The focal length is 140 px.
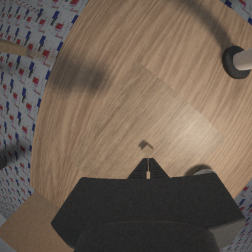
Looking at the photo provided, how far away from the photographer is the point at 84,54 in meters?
0.317

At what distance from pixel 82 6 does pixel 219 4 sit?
1166 millimetres

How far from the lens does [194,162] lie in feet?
1.118

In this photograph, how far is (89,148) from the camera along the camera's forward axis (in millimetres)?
378

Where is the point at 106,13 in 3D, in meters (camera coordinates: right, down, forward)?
(-0.061, -0.292, 0.281)

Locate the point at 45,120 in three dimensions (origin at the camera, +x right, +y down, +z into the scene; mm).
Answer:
(-252, -14, 384)

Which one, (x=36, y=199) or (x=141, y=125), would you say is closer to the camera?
(x=141, y=125)

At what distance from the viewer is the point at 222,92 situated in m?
0.284

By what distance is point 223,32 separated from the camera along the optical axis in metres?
0.241

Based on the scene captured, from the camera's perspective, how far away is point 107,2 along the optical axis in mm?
271

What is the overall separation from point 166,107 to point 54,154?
37.0 centimetres

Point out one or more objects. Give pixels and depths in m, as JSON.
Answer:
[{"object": "block", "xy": [147, 148], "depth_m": 0.329}]

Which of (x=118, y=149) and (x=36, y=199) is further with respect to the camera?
(x=36, y=199)

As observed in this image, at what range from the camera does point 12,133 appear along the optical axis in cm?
132.8

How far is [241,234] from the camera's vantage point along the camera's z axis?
1.248m

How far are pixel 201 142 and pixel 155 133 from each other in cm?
12.9

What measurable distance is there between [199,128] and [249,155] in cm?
22.1
